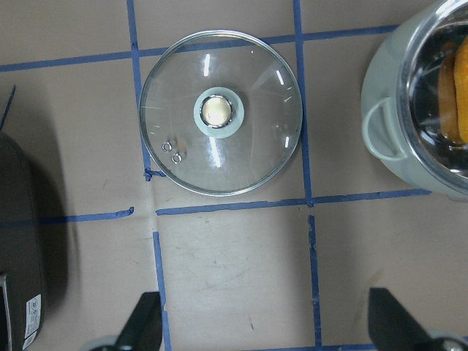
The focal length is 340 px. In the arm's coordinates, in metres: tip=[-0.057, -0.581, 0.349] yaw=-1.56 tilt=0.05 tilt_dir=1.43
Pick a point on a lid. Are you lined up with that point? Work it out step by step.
Lid: at (221, 106)
Going straight down, the gripper lands at: (255, 191)
Error right in the picture ≈ -0.044 m
Error up in the picture ≈ 0.121 m
Picture right, in the arm's axes = (cos(yaw), sin(yaw)) = (cos(-1.56), sin(-1.56)) = (0.011, -1.000)
Picture up, in the arm's axes = (-sin(yaw), cos(yaw)) = (1.000, 0.011)
Move = error right × picture right + error up × picture up = -0.044 × (0.011, -1.000) + 0.121 × (1.000, 0.011) = (0.121, 0.045) m
New position = tip + move = (-0.057, -0.581) + (0.121, 0.045) = (0.064, -0.536) m
Distance to move = √(0.121² + 0.045²) = 0.129 m
Lined up (within 0.02 m)? 0.129 ≥ 0.02, so no
